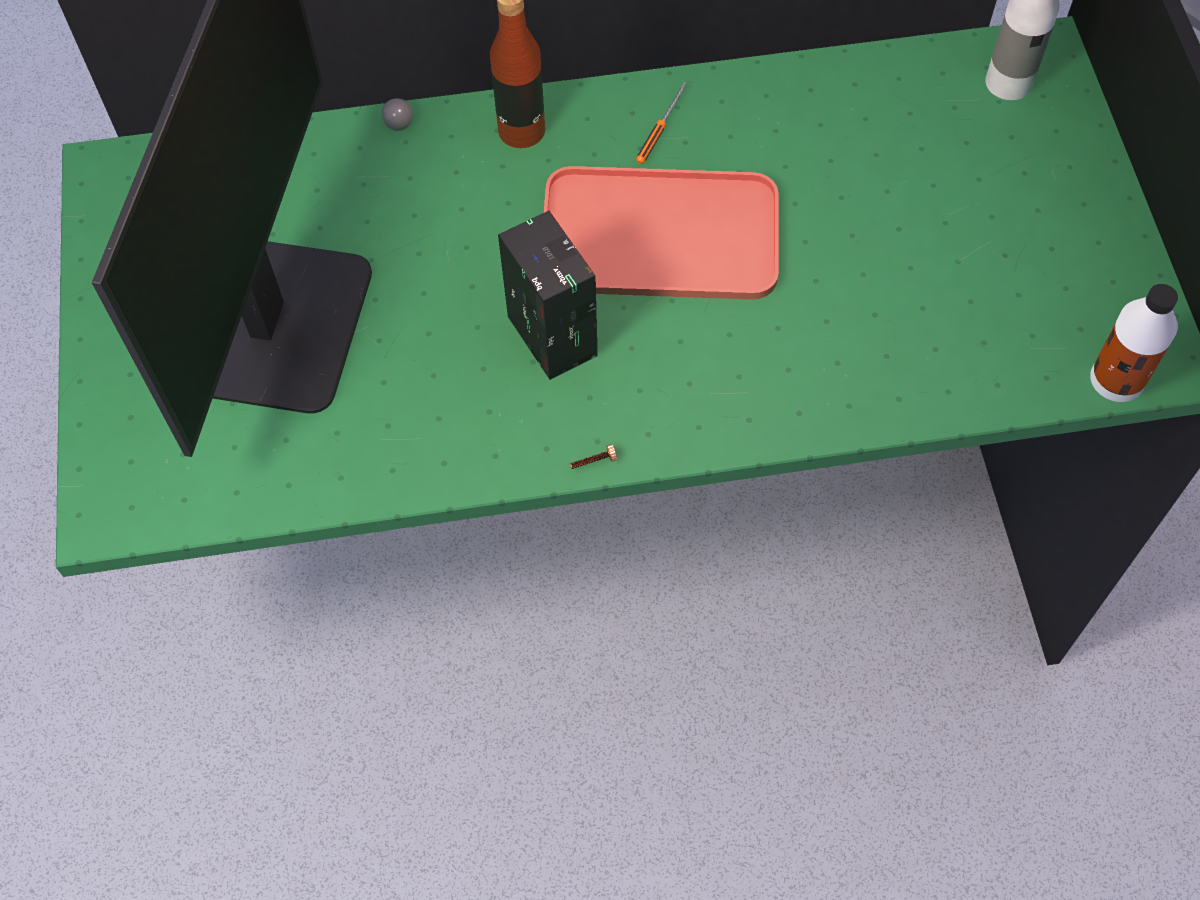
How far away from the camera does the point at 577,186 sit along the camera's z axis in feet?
6.202

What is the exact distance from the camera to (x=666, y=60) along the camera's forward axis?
234.2 centimetres

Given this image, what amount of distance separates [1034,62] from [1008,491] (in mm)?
865

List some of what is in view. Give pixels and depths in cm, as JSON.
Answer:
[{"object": "screwdriver", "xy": [657, 131], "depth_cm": 191.8}, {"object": "bolt", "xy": [596, 457], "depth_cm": 170.1}]

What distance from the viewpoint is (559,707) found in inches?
96.62

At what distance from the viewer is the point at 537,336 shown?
1.716 metres

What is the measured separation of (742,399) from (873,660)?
0.884m

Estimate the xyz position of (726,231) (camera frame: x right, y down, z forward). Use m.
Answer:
(0.153, -0.265, 1.855)

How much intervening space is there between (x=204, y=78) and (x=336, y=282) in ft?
1.354

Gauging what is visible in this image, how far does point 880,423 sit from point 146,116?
1223 millimetres

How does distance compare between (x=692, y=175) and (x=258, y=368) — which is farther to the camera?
(x=692, y=175)

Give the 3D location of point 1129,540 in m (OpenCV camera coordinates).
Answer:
(0.716, 0.122, 2.072)

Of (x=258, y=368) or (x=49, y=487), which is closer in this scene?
(x=258, y=368)

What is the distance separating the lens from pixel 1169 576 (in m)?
2.548

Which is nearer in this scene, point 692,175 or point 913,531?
point 692,175

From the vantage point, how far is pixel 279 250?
1842mm

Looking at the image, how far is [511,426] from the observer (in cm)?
173.5

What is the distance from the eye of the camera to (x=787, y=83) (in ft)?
6.456
